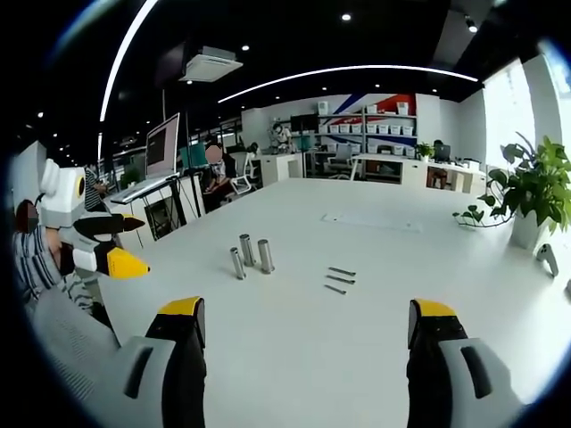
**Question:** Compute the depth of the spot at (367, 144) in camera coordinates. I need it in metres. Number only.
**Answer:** 4.46

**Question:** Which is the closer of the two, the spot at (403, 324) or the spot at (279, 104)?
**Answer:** spot at (403, 324)

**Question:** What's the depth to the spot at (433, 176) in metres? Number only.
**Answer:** 2.99

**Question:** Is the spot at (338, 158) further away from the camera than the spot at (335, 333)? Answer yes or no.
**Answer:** yes

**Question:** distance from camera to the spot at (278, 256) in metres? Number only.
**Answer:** 0.39

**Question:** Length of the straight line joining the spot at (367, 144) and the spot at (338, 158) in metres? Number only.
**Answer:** 0.87

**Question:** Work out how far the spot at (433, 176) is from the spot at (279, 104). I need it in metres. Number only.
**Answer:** 4.95

